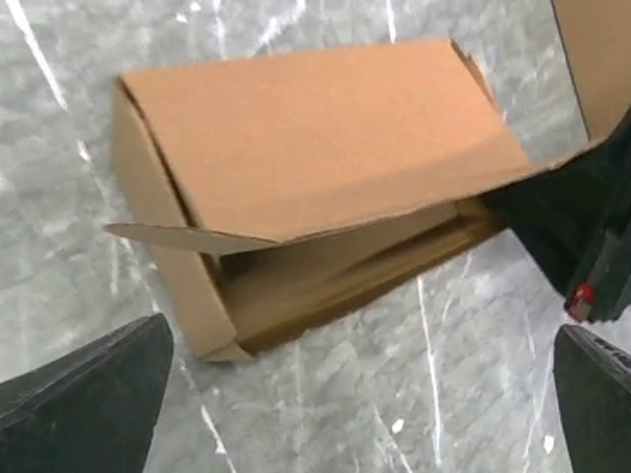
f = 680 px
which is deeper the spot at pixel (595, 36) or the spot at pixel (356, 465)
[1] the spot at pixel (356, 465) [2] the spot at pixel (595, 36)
2
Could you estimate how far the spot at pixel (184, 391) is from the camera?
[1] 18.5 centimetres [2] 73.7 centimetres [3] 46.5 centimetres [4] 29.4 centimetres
4
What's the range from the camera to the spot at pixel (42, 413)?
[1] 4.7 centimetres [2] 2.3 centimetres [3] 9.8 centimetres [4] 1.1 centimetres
3
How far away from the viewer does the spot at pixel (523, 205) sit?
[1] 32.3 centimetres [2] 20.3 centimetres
1
